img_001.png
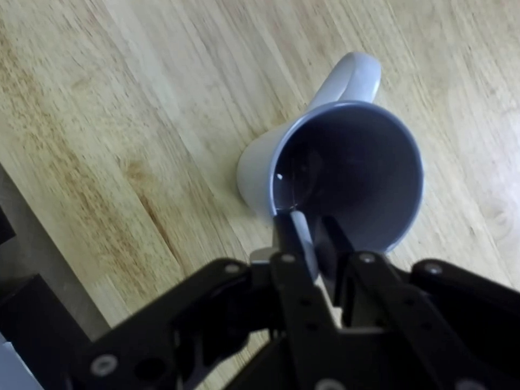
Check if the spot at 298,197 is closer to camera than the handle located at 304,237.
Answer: no
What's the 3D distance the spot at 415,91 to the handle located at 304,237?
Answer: 9.8in
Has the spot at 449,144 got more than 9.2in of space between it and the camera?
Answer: yes
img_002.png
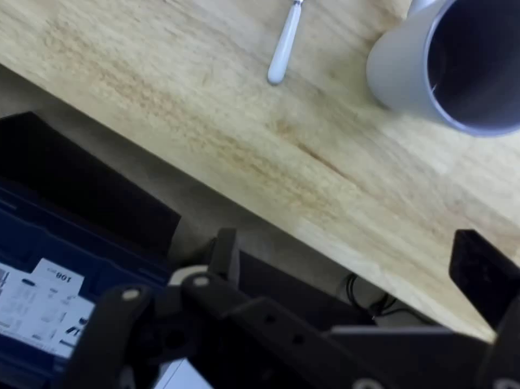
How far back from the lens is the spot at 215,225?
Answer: 42.6in
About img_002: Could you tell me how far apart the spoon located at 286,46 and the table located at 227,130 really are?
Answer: 3.2in
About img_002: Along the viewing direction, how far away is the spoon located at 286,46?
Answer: 12.5in
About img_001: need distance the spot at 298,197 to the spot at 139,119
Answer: 5.4in
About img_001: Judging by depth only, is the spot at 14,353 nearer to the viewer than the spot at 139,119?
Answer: no
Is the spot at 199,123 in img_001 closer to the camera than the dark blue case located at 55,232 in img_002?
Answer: yes
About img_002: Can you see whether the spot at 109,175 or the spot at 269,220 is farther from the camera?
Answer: the spot at 109,175
